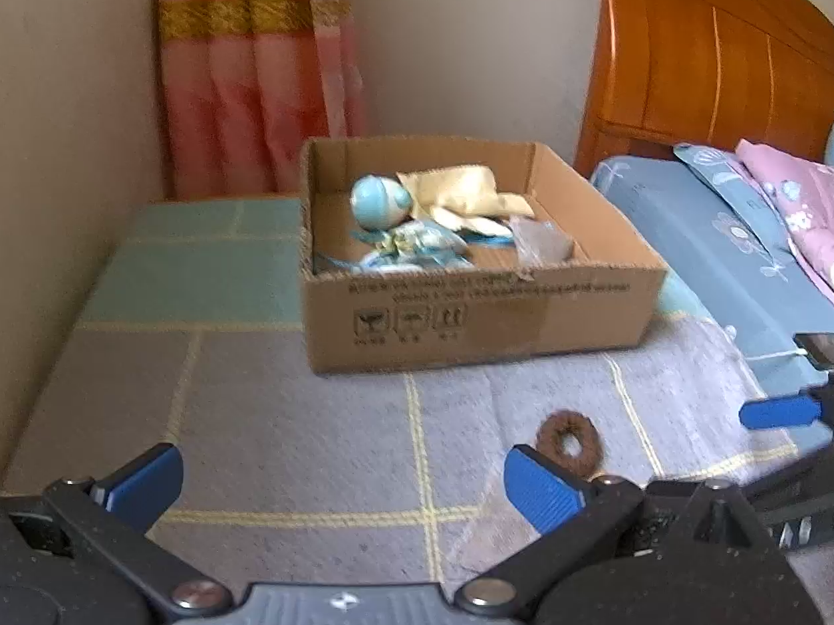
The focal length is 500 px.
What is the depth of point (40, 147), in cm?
32.8
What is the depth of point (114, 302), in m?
0.38
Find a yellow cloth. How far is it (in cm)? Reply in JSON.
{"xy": [456, 194], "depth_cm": 44.1}
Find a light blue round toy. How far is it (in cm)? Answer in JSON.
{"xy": [378, 202], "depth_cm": 40.4}
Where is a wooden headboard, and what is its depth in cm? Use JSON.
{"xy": [715, 64], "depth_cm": 86.6}
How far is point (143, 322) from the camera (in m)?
0.36
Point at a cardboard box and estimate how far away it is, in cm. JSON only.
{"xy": [483, 317], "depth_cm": 30.0}
